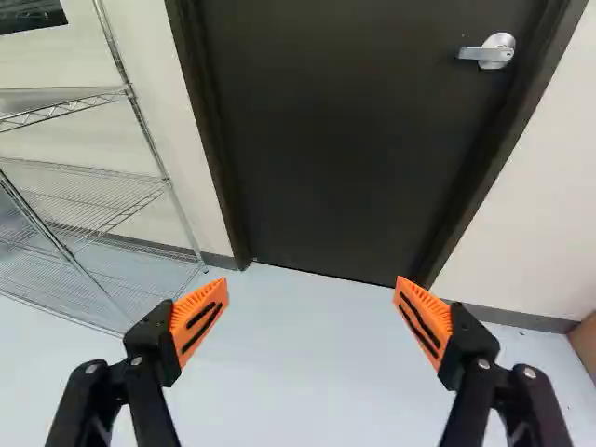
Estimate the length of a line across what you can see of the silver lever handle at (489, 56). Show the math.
Actual span: about 7.9 cm
Endpoints: (483, 42), (495, 69)
Span in the image = sqrt((495 - 483)^2 + (69 - 42)^2) = 30 px
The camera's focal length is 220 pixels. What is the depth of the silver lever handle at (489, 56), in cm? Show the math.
Distance from the camera = focal length * actual span / span in the image = 220 * 7.9 / 30 = 57.9 cm
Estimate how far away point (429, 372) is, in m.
0.88
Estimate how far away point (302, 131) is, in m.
0.82
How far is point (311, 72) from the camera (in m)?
0.70
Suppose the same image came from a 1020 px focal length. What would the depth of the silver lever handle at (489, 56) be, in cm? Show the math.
Distance from the camera = focal length * actual span / span in the image = 1020 * 7.9 / 30 = 268.6 cm
